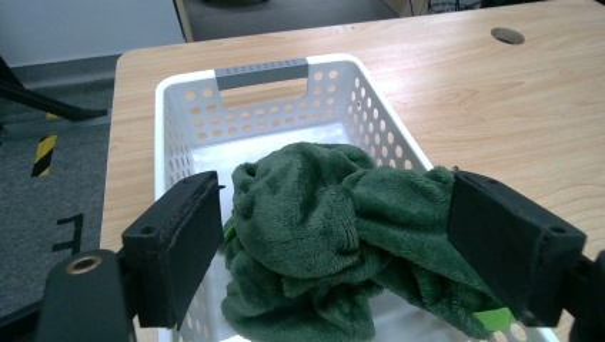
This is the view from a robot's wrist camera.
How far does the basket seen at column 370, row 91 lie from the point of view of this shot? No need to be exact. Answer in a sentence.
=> The distance from the camera to the basket seen at column 370, row 91 comes out to 0.26 meters.
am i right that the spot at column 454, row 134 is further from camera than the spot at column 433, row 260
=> Yep.
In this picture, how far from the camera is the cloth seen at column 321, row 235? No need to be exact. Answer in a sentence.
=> Measured from the camera, the cloth seen at column 321, row 235 is 0.15 meters away.
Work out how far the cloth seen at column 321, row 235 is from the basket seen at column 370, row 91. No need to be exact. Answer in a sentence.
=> The vector from the cloth seen at column 321, row 235 to the basket seen at column 370, row 91 has a length of 0.15 meters.
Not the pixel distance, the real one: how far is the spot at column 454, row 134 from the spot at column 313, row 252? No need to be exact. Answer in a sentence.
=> Going straight from the spot at column 454, row 134 to the spot at column 313, row 252 covers 0.25 meters.
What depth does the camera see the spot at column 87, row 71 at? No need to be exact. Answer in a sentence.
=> From the lens, the spot at column 87, row 71 is about 1.28 meters away.
